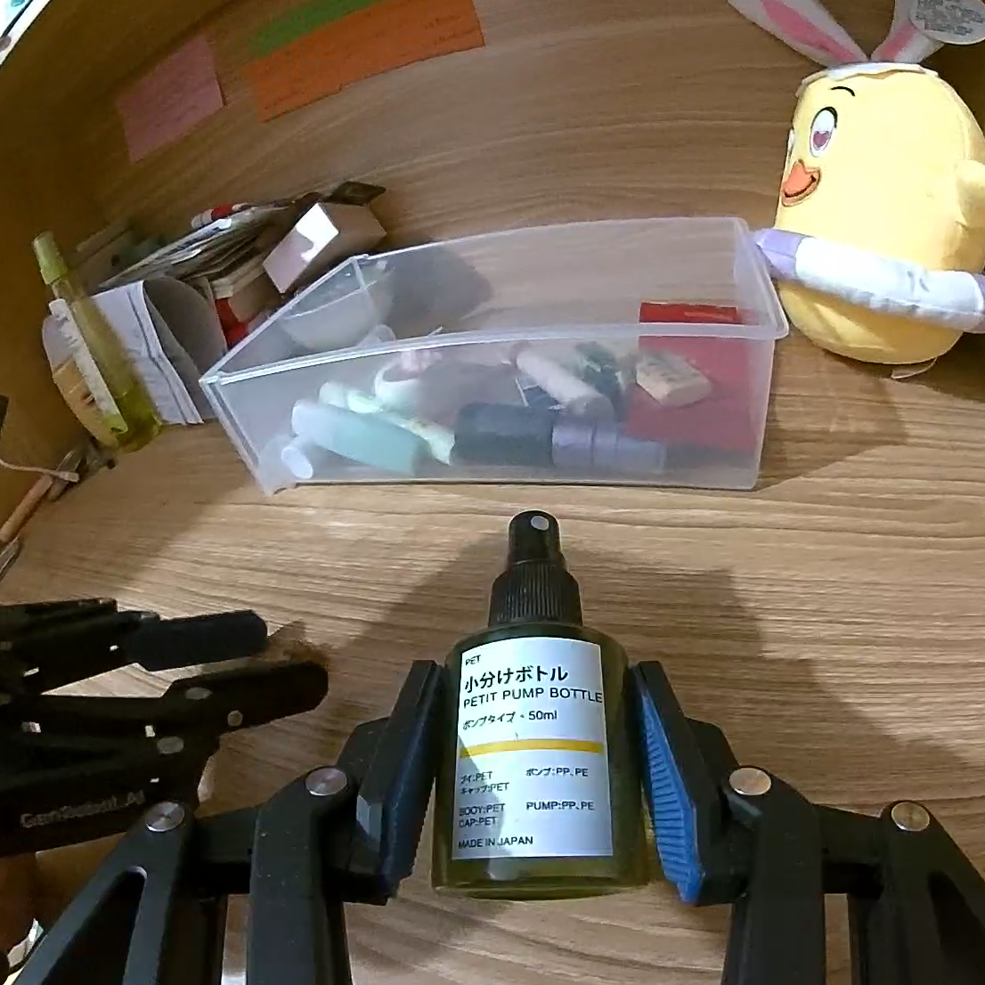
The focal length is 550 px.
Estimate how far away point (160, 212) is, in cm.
39.6
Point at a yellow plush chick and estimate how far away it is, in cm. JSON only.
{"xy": [899, 198], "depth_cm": 16.7}
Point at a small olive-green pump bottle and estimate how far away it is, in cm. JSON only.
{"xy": [539, 769], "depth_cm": 8.8}
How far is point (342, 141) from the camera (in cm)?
33.6
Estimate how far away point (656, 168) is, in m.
0.314
